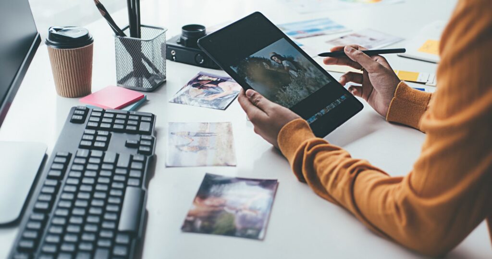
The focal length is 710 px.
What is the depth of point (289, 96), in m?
1.028
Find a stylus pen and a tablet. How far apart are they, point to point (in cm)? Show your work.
Stylus pen: at (367, 52), depth: about 113.8 cm
Tablet: at (281, 72), depth: about 104.7 cm
Difference in the image plane: about 14.9 cm
Depth difference = 113.8 - 104.7 = 9.1 cm
Distance = sqrt(difference in the image plane^2 + depth difference^2) = sqrt(14.9^2 + 9.1^2) = 17.5 cm
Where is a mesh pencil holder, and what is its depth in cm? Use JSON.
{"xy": [141, 59], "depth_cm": 114.3}
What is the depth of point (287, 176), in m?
0.946
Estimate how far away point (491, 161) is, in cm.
76.9
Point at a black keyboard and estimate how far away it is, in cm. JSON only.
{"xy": [90, 188], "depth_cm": 85.8}
